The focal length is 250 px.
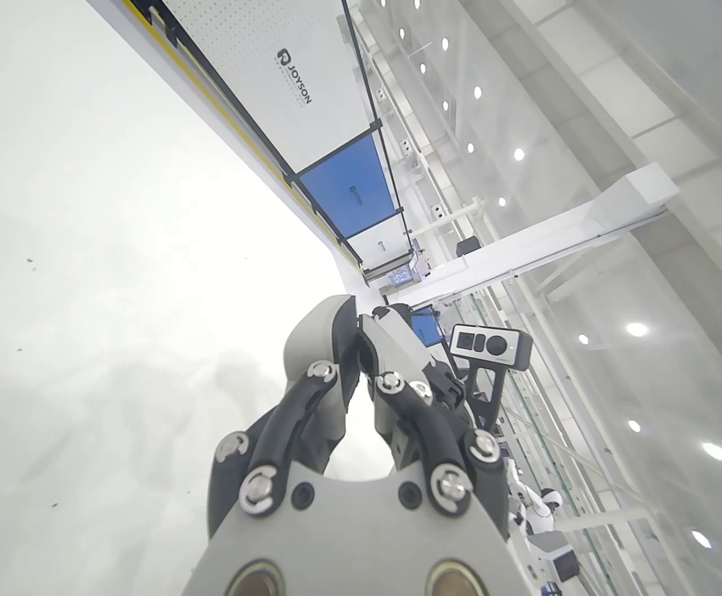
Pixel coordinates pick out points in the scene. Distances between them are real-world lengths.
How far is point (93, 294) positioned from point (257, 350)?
0.497ft

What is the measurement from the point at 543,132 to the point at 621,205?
57.05 inches

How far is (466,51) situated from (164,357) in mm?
5272

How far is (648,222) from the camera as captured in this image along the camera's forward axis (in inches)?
82.81

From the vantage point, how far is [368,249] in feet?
9.83

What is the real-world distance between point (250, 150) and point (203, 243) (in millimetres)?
1858

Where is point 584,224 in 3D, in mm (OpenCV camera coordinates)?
(2166, -714, 2334)

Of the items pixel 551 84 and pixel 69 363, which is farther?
pixel 551 84

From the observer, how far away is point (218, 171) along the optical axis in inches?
12.78

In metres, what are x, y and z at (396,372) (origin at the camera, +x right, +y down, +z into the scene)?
(0.017, 0.027, 0.093)

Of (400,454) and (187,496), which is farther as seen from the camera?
(187,496)

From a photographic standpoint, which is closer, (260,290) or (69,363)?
(69,363)

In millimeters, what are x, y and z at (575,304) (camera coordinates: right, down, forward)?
(3123, 47, 3500)

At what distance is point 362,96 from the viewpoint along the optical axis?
1544mm

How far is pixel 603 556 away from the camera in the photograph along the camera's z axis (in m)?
3.66

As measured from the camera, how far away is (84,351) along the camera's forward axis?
0.14 meters

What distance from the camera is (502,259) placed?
265.8 centimetres

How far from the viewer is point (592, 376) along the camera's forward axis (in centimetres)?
360.0

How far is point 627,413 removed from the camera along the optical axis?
3250 millimetres

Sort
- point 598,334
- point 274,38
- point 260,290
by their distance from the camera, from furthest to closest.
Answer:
1. point 598,334
2. point 274,38
3. point 260,290

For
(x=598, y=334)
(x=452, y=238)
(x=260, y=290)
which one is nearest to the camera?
(x=260, y=290)

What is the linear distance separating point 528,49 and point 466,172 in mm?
1686

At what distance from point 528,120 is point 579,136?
0.67m
